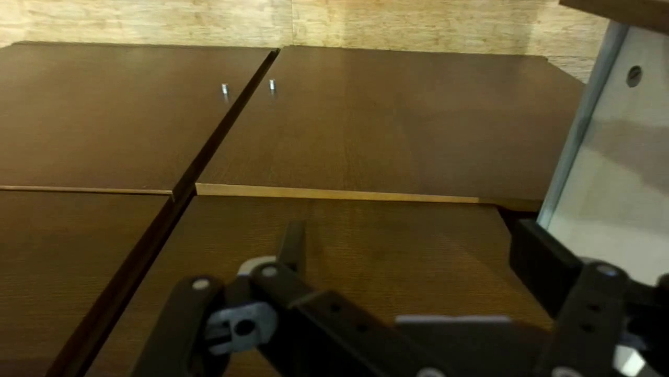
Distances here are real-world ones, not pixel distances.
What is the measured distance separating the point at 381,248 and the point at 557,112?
1.685 ft

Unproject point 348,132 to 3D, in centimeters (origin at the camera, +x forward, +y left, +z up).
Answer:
(58.3, -1.8, 8.9)

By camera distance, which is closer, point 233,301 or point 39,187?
point 233,301

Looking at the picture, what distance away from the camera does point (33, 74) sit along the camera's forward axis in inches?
32.48

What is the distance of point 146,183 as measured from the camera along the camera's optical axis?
0.462 m

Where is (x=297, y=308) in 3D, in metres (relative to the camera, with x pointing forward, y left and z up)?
(0.092, 0.009, -0.028)

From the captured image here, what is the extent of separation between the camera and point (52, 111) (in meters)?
0.650

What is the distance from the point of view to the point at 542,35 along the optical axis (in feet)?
3.488

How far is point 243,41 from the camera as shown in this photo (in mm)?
1084

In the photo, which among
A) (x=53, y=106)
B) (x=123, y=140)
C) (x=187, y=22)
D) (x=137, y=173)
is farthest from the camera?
(x=187, y=22)

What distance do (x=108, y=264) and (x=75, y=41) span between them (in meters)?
1.044

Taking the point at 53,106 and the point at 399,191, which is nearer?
the point at 399,191

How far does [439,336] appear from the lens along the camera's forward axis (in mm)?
90

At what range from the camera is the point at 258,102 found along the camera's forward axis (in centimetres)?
68.2

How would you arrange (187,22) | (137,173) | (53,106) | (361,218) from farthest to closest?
1. (187,22)
2. (53,106)
3. (137,173)
4. (361,218)

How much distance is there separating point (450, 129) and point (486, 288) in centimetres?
33.3

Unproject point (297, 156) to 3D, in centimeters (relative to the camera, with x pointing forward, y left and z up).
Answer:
(50.9, 5.2, 4.6)

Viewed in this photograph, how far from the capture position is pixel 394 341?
0.078 metres

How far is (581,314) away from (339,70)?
2.791ft

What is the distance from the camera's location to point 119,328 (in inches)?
11.55

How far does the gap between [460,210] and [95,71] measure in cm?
84.9

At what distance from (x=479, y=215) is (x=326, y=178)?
180mm

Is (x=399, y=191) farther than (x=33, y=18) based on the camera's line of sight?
No
